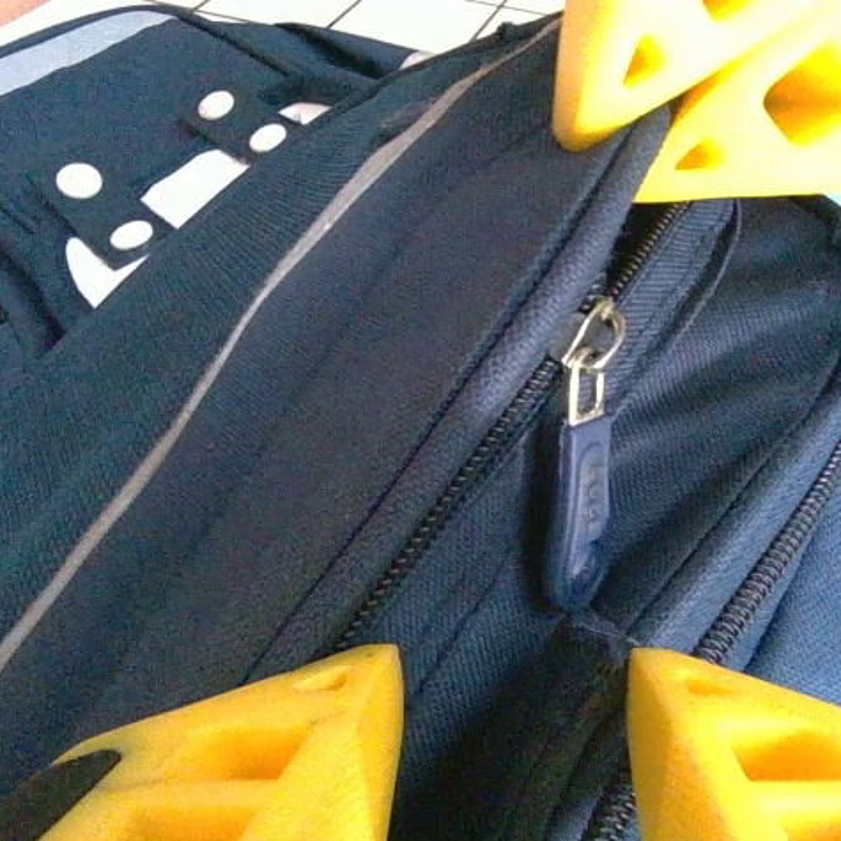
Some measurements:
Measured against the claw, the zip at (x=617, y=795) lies right.
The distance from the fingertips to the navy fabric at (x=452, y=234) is 0.065 m.
